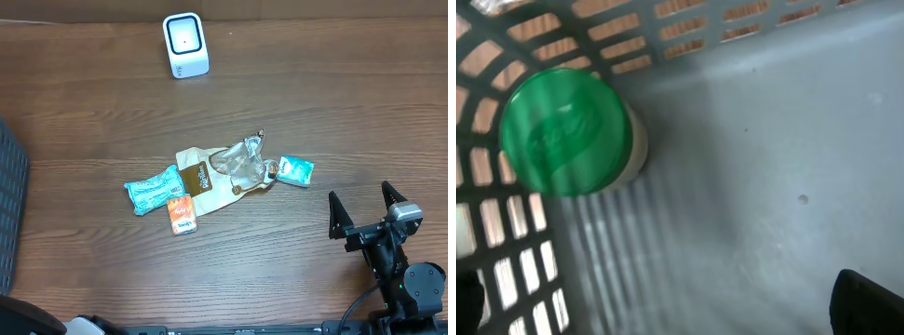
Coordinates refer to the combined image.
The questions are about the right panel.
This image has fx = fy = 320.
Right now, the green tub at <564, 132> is 92 mm from the gripper tips.
